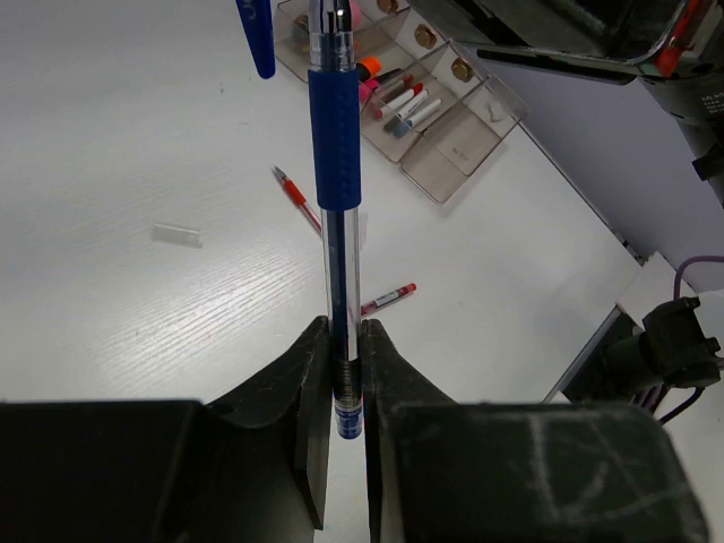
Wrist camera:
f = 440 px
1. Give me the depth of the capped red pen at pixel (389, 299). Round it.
About 46 centimetres from the camera.
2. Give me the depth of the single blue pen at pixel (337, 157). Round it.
About 9 centimetres from the camera.
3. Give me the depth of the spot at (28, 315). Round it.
About 33 centimetres from the camera.
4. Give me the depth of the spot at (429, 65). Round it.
About 68 centimetres from the camera.
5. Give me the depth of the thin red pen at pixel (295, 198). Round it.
About 47 centimetres from the camera.
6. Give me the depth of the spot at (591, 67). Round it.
About 10 centimetres from the camera.
